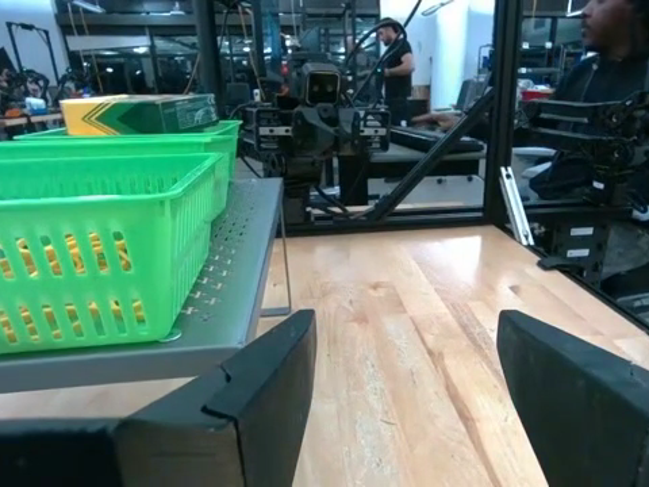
Determine whether the tray wall seen at column 83, row 203 is positioned at a distance of less than 3 inches from the camera. True or false?
Answer: false
Need to know how much deeper the crayon box seen at column 137, row 114 is than the surface at column 556, row 369. I need it in inches. No need to be exact.
Answer: Depth difference is 11 inches.
The surface at column 93, row 76 closer than the surface at column 423, row 438? True or false?
Answer: false
what depth is the surface at column 56, row 81 at
I need it in inches. No need to be exact.
Answer: It's roughly 192 inches from the lens.
Is the camera more than 18 inches away from the surface at column 618, row 146? True or false?
Answer: true
Give the depth of the surface at column 472, row 299 relative to the camera. I need it in inches. No need to be exact.
Answer: Somewhere near 20 inches.
In this picture, how far from the camera is the surface at column 176, row 323? I need it in inches. No need to be exact.
Answer: Roughly 7 inches.
